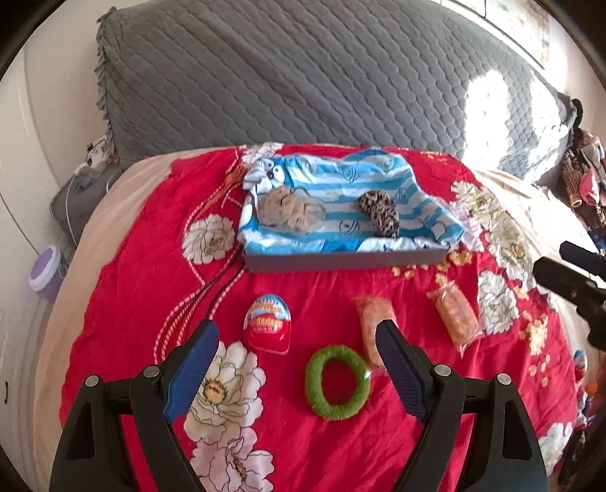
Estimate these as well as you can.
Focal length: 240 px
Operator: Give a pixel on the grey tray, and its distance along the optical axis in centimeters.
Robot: 341,260, 30.9 centimeters
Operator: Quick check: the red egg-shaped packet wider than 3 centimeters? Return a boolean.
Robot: true
